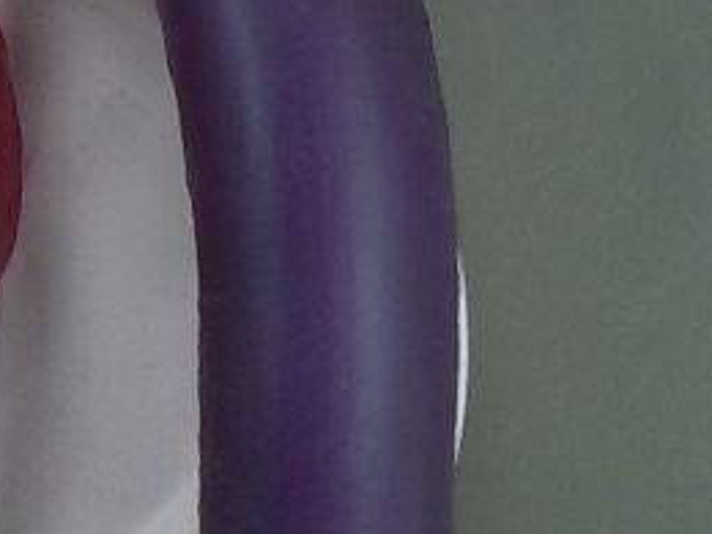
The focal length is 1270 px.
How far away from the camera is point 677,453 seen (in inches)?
9.78

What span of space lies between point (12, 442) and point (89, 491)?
0.056 feet

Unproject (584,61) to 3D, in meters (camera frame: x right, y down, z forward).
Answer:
(0.045, -0.041, 0.250)

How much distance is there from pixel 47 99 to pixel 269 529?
4.11 inches

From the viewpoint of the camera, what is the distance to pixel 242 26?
0.183 metres

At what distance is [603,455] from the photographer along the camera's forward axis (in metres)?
0.248

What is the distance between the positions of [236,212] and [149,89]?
7.0 centimetres

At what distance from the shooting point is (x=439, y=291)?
0.620 ft

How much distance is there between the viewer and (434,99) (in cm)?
19.3

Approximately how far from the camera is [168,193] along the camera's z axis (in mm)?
245

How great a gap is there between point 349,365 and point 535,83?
3.66 inches

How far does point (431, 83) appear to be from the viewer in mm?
195

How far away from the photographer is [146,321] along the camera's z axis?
24.5cm

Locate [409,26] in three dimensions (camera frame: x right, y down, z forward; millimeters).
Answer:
(8, -37, 192)

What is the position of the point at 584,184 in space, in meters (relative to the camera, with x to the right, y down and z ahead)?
(0.045, -0.016, 0.250)

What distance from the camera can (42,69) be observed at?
0.246 m

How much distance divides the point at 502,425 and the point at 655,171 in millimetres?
59
